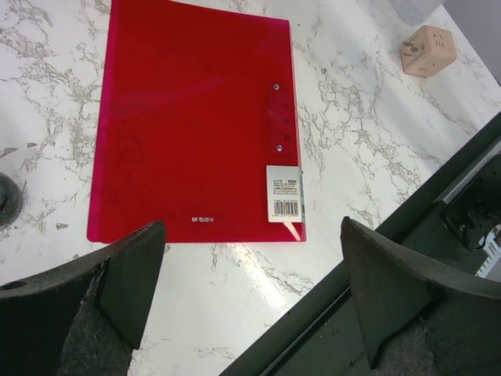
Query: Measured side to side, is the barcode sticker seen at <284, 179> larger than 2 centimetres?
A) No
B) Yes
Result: B) Yes
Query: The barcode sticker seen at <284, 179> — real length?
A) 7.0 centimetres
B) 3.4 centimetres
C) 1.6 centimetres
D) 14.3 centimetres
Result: A) 7.0 centimetres
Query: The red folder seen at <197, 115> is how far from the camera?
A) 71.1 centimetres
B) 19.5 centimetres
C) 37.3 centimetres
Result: C) 37.3 centimetres
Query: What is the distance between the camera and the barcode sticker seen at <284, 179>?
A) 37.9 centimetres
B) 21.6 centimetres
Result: A) 37.9 centimetres
